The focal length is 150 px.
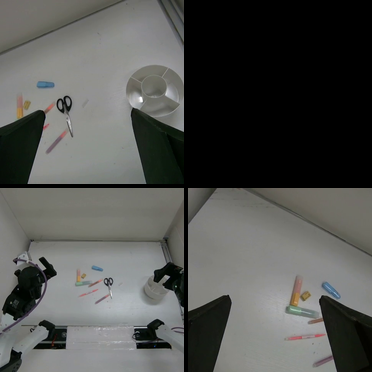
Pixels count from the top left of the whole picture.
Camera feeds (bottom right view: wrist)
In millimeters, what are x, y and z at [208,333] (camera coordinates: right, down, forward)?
(-51, 38, 106)

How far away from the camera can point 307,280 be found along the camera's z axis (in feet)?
1.86

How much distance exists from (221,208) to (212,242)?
0.15 metres

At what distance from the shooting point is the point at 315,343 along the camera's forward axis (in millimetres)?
492

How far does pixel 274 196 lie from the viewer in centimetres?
64.8

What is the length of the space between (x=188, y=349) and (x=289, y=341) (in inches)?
16.61

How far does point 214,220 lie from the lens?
53.5 cm

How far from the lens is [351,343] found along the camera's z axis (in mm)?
84

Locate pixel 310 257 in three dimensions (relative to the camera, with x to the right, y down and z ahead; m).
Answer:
(0.122, -0.091, 0.611)

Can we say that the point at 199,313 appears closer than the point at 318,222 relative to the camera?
Yes

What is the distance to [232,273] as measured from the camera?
488mm

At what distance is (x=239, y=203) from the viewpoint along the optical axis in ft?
1.96

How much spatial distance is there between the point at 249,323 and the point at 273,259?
240 millimetres

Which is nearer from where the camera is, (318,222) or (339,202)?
(339,202)

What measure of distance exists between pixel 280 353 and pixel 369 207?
2.007ft

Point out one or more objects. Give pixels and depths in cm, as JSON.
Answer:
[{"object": "light-blue marker", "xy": [331, 290], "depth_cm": 57.2}, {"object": "mint-green marker", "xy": [301, 311], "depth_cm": 50.0}, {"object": "yellow-orange marker", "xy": [296, 290], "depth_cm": 52.8}]

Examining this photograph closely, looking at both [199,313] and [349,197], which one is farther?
[349,197]

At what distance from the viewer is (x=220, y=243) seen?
0.51 metres
